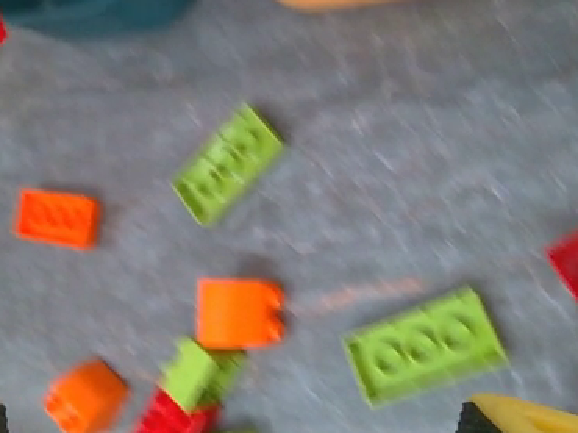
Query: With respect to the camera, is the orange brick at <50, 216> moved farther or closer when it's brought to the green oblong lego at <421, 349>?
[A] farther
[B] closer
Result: [B] closer
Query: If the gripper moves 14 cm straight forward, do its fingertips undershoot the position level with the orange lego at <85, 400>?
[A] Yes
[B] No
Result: [A] Yes
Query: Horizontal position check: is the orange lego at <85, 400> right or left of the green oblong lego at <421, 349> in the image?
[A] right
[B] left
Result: [B] left
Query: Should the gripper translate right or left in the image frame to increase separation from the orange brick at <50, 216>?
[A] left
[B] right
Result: [B] right
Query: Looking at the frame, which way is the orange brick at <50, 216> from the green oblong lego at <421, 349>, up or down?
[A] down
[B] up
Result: [B] up
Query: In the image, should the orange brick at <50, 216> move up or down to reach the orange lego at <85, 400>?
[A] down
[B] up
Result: [A] down
